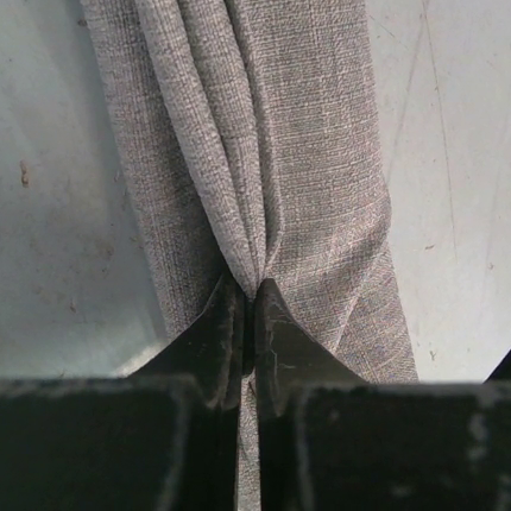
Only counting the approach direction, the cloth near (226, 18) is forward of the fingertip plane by 0.03 m.
